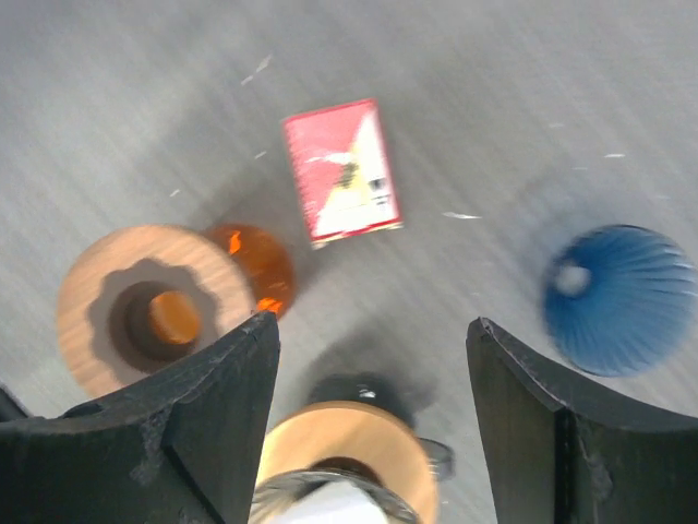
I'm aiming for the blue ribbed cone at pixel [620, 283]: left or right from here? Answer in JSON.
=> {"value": "right"}
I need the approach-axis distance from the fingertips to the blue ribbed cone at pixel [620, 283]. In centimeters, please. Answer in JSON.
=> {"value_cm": 12}
